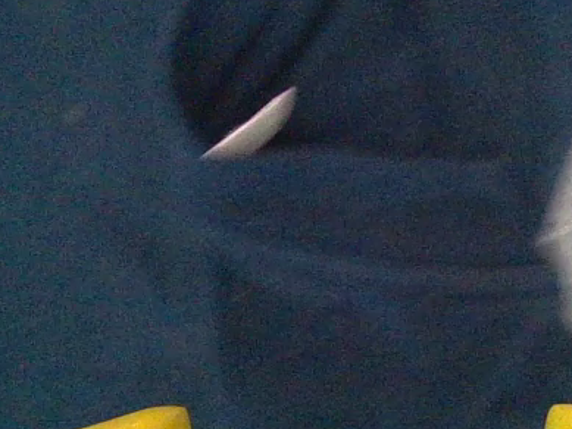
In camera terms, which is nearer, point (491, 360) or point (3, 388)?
point (491, 360)

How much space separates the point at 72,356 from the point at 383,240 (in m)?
0.10

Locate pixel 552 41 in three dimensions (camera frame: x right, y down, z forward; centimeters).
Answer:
(6.3, -4.1, 13.0)

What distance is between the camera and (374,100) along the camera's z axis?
143 mm

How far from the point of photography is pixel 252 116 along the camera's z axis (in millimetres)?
150

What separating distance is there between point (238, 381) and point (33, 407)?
6.8cm

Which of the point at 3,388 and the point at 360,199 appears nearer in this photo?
the point at 360,199

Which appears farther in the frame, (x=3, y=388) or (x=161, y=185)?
(x=3, y=388)

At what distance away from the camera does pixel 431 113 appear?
139 millimetres

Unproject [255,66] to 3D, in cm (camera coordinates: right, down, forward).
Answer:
(-0.8, -3.8, 14.9)

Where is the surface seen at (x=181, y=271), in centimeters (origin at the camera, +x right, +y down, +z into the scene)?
(-2.8, 1.5, 16.2)

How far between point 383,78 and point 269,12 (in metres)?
0.03

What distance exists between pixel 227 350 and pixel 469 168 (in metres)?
0.08

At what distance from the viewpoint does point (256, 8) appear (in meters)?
0.15

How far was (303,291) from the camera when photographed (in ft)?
0.49

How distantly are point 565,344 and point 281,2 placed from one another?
11.3 centimetres

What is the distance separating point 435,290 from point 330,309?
28mm

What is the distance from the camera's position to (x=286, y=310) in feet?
0.50

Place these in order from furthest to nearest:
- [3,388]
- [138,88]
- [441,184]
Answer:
[3,388] > [138,88] > [441,184]

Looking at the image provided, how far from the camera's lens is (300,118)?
148 millimetres

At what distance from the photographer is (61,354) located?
0.18 metres

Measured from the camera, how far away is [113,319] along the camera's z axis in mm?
170

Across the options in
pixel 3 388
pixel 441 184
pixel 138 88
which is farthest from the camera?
pixel 3 388
